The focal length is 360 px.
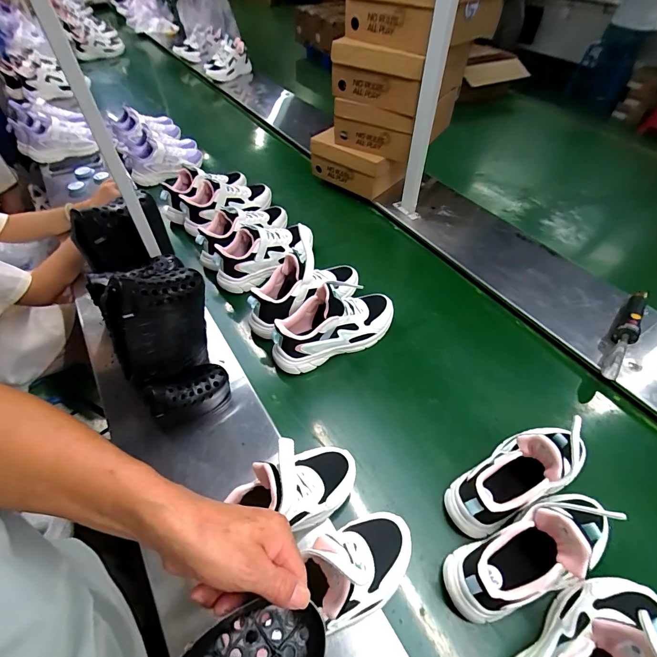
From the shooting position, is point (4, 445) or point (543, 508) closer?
point (4, 445)

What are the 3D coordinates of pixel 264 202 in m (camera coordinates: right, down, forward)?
(-0.187, -0.366, 1.044)

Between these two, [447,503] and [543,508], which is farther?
[447,503]

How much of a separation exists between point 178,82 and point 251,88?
2.264ft

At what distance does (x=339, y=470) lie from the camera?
50.7 cm

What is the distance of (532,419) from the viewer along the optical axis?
63.1cm

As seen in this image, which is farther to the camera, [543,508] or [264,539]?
[543,508]

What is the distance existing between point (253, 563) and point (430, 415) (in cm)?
45.0

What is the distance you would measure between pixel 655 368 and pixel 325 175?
0.941 meters

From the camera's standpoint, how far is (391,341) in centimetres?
74.7

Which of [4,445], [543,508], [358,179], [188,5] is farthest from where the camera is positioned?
[188,5]

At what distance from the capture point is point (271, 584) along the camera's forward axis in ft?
0.900

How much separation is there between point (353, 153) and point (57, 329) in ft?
3.012

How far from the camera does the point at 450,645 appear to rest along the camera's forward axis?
445 mm

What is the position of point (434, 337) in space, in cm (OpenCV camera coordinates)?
(22.6, 2.0, 76.7)

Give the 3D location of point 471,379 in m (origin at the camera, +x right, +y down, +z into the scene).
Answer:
(0.279, 0.099, 0.700)

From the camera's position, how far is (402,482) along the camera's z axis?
0.578m

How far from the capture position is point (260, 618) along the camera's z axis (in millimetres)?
290

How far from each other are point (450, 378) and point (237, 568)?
0.542 meters

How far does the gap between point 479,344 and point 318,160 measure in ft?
2.371

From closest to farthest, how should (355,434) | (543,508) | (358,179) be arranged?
1. (543,508)
2. (355,434)
3. (358,179)

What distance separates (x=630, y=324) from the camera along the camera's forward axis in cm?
67.3

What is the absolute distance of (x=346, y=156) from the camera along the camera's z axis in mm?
1005
